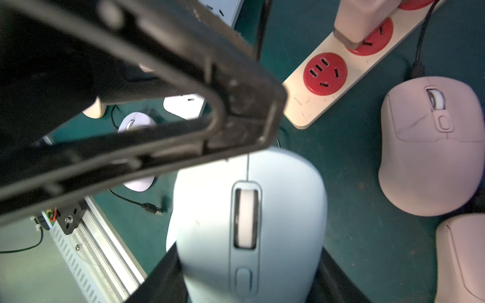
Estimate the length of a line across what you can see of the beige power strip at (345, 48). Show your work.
Actual span ~ 4.8 cm
Edges: (331, 33), (367, 72)
Span in the image = sqrt((367 - 331)**2 + (72 - 33)**2) = 53 px
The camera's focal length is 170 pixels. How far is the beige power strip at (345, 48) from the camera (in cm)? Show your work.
Distance from the camera = focal length * actual span / span in the image = 170 * 4.8 / 53 = 15.4 cm
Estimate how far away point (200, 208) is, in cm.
6.6
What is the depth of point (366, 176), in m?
0.170
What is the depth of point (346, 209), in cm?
17.5
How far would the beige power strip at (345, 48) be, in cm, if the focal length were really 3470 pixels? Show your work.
Distance from the camera = focal length * actual span / span in the image = 3470 * 4.8 / 53 = 314.3 cm
